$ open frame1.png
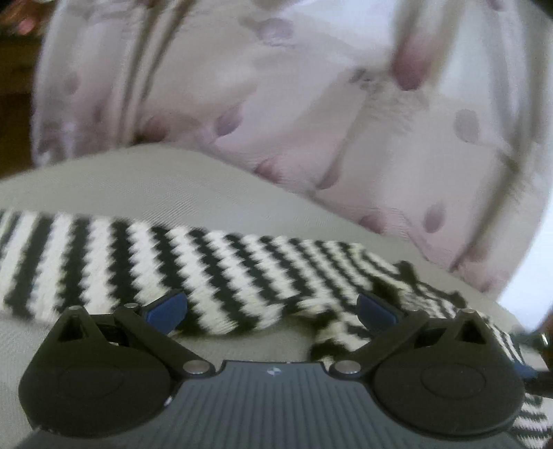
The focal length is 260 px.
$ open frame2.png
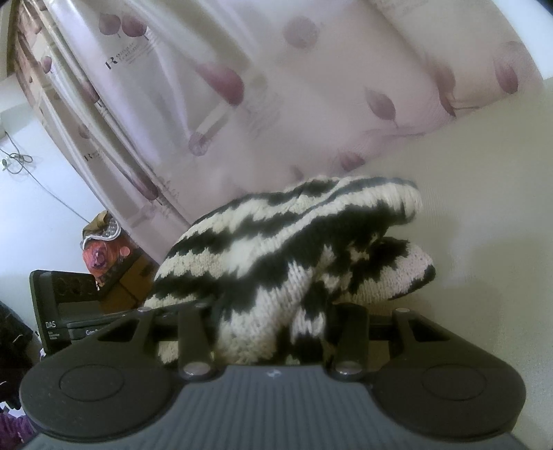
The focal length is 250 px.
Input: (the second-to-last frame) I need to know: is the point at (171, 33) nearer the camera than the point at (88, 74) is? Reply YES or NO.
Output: YES.
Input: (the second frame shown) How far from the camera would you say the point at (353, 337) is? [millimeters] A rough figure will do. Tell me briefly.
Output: 71mm from the camera.
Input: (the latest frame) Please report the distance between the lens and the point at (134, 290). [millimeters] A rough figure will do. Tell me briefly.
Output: The camera is 1116mm from the point at (134, 290).
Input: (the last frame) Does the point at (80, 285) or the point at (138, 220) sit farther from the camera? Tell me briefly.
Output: It's the point at (138, 220).
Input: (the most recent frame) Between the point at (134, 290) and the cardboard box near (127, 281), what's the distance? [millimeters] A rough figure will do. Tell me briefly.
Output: About 56mm apart.
